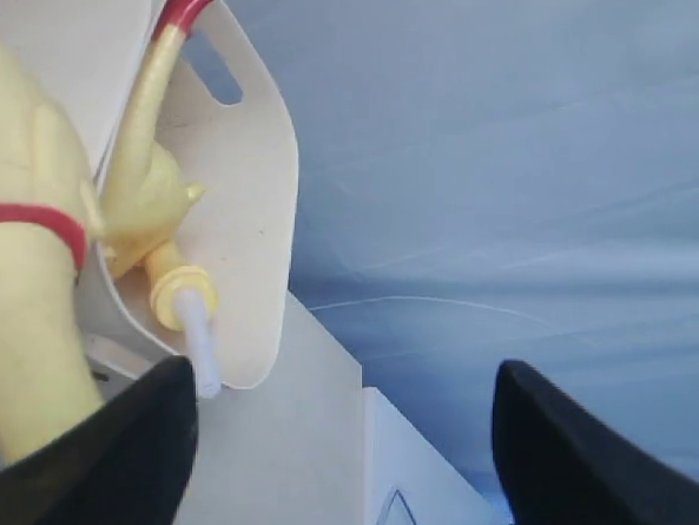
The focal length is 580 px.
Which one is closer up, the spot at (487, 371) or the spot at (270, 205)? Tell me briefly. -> The spot at (270, 205), it seems.
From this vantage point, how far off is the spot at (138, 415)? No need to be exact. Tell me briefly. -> 9 centimeters.
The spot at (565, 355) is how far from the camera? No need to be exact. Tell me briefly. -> I'd estimate 106 centimeters.
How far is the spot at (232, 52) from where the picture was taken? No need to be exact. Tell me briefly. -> 44 centimeters.
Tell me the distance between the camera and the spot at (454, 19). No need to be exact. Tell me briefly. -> I'd estimate 53 centimeters.
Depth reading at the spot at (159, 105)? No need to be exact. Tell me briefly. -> Roughly 34 centimeters from the viewpoint.
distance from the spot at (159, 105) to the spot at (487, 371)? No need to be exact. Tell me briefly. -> Roughly 93 centimeters in a straight line.
